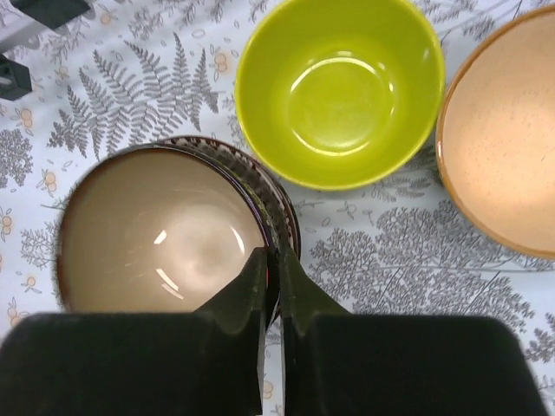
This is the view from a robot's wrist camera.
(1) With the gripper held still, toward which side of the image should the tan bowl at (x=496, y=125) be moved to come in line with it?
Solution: left
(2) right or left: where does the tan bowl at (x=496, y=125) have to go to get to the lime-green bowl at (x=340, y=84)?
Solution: left
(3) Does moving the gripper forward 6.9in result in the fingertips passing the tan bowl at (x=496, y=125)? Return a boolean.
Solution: true
